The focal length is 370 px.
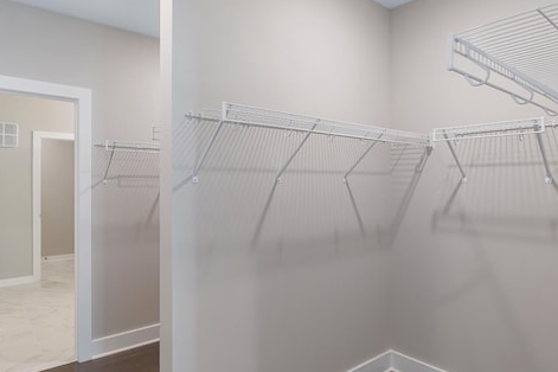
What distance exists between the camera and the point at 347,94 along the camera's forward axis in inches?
99.5

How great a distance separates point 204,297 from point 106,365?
1587mm

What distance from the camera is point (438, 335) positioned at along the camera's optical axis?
256 cm

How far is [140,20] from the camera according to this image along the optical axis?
2.85m

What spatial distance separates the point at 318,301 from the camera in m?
2.30

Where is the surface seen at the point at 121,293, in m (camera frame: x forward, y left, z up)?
(2.99, 1.33, -0.91)

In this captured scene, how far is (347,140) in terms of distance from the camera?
8.22 feet

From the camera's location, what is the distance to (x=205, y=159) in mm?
1753

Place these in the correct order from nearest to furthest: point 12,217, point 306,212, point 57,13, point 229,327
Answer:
point 229,327 < point 306,212 < point 57,13 < point 12,217

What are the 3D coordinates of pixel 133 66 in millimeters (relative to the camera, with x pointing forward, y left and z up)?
(3068, 1249, 1014)

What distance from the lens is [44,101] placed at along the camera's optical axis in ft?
16.5

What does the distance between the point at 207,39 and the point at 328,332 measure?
1.85m

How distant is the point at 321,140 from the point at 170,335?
4.65 ft

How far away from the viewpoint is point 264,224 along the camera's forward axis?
6.62 feet

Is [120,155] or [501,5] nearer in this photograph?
[501,5]

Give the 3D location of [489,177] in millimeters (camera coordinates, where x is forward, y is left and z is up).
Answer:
(2351, -1271, 52)

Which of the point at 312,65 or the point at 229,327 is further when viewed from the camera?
the point at 312,65

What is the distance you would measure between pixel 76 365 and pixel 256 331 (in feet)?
5.58

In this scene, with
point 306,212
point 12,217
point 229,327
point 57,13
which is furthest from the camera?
point 12,217

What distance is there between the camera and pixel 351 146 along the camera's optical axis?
8.34 ft

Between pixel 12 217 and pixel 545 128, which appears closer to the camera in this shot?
pixel 545 128

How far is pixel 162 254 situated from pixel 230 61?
3.34ft

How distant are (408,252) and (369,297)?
436 millimetres
